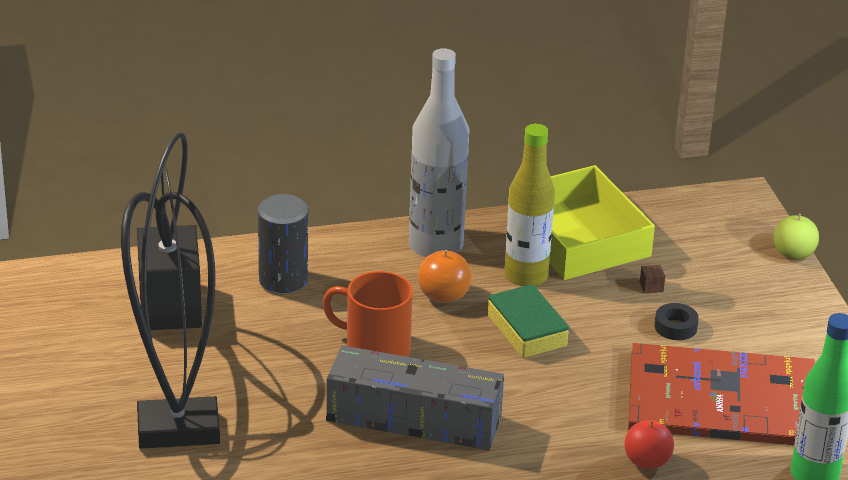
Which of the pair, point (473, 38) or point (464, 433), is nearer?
point (464, 433)

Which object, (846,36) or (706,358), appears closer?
(706,358)

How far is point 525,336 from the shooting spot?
2.870 metres

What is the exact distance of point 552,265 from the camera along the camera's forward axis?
120.12 inches

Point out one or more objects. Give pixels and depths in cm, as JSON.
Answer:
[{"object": "cube", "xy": [652, 279], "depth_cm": 299.8}, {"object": "can", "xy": [283, 243], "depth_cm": 293.0}]

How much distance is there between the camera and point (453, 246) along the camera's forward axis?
120.42 inches

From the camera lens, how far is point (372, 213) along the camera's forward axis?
4.790m

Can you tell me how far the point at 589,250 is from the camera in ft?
9.910

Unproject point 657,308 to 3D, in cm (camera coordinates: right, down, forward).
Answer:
(31.1, 9.1, 298.4)

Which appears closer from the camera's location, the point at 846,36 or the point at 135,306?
the point at 135,306

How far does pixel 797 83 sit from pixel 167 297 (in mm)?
2732

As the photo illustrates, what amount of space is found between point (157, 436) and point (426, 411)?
327 mm

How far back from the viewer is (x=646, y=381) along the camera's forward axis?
2.834 m

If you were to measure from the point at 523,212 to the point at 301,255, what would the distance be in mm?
298

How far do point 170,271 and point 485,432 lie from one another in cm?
46.4

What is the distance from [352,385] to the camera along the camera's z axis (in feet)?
8.952

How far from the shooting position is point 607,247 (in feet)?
9.951

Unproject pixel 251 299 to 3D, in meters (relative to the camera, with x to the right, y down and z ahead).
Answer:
(-0.229, 0.079, 2.971)
